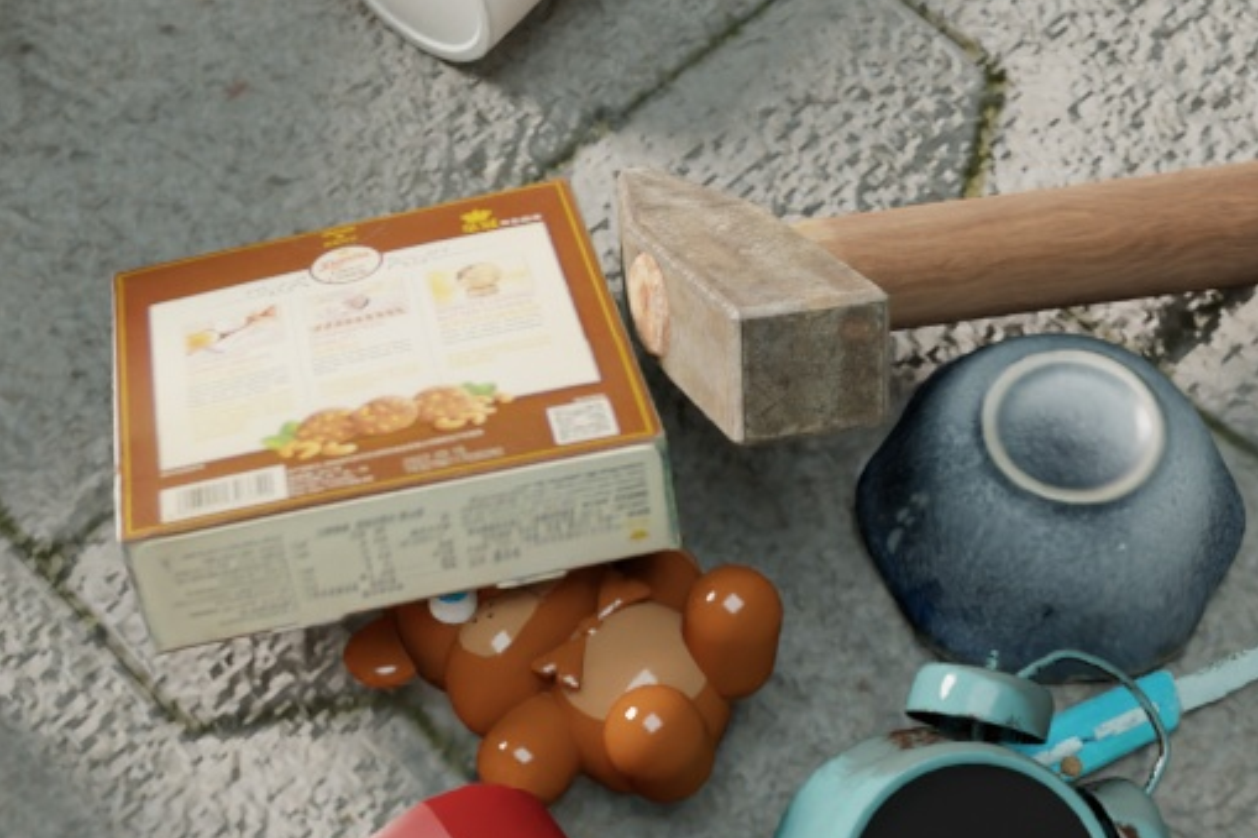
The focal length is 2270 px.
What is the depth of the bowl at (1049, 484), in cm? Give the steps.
Opposite edges: (852, 506), (1245, 506)
Real span ~ 11.1 cm
Span in the image = 1245 - 852 = 393 px
Distance = focal length * real span / span in the image = 2270 * 11.1 / 393 = 64.1 cm
